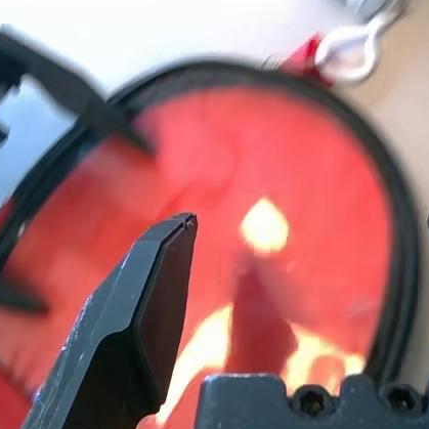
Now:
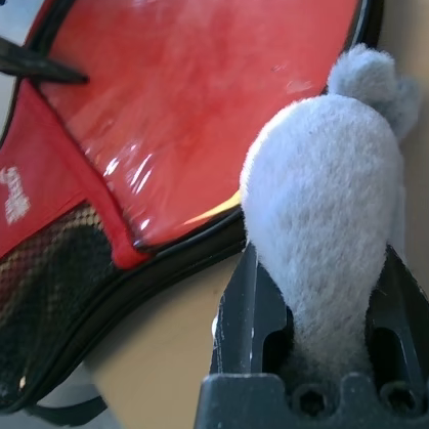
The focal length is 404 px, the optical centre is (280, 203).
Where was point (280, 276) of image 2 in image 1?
out of view
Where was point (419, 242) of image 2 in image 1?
out of view
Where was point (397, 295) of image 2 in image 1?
on the gripper
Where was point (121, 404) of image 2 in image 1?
out of view
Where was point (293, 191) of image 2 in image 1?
out of view
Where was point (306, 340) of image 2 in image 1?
out of view
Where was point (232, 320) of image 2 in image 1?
on the gripper
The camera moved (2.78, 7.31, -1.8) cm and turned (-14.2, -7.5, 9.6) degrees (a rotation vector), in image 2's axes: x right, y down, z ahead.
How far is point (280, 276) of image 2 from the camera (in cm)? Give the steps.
Same point in image 1: out of view, so can't triangulate
Estimated depth ≈ 9.0 cm
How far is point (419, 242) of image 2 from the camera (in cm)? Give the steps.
Same point in image 1: out of view, so can't triangulate
Estimated depth ≈ 13.7 cm
